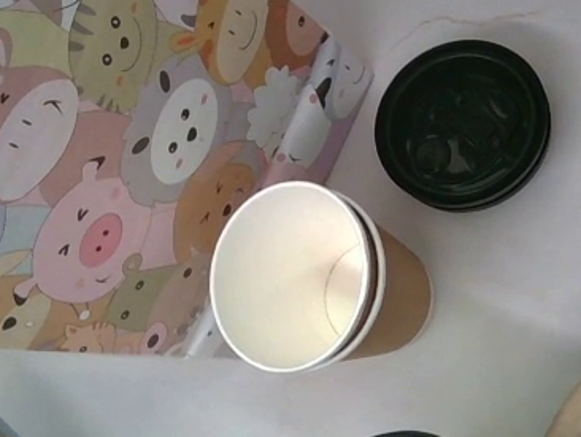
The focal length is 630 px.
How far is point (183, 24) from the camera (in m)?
0.27
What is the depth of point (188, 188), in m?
0.30
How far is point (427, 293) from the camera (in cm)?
34.0
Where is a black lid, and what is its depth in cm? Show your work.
Pixel: (462, 118)
Edge pixels: (402, 188), (527, 63)
Size in pixels = √((527 - 402)² + (188 - 63)²) = 177 px
True size ≈ 8.9 cm
Depth = focal length × true size / size in pixels = 630 × 8.9 / 177 = 31.7 cm
